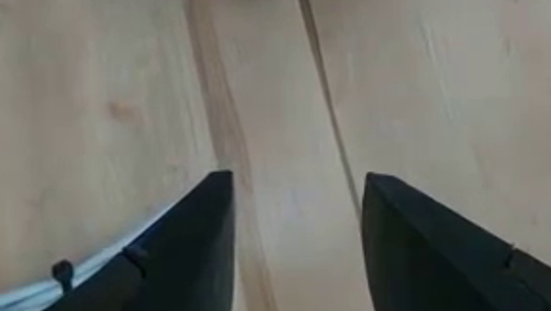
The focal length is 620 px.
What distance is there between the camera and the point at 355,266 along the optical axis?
21.4 cm

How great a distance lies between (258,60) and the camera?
229 millimetres

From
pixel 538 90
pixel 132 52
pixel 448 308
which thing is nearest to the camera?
pixel 448 308

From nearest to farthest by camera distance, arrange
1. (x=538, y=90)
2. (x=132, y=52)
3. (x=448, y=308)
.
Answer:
(x=448, y=308) → (x=538, y=90) → (x=132, y=52)

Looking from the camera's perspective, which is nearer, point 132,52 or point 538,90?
point 538,90

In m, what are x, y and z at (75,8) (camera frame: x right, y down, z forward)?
(-0.081, -0.059, 0.244)

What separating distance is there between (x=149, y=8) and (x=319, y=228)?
0.106 meters

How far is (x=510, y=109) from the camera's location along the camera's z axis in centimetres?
21.4

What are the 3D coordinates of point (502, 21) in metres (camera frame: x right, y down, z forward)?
(0.080, -0.047, 0.218)

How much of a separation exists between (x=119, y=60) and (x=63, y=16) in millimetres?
32

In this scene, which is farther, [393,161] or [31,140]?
[31,140]

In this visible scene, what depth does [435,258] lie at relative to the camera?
0.078m

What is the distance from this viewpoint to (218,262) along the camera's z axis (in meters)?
0.081

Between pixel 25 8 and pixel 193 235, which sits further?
pixel 25 8

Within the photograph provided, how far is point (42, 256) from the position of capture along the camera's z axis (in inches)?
9.08

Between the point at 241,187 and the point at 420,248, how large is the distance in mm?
145

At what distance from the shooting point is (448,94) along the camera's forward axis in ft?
0.714

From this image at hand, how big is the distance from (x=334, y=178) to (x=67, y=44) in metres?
0.117

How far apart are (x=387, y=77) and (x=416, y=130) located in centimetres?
2.1

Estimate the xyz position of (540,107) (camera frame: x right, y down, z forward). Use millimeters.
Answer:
(89, -16, 213)

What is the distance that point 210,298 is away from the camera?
0.075 meters

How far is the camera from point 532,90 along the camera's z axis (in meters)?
0.214

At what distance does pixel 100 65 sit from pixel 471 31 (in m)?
0.139
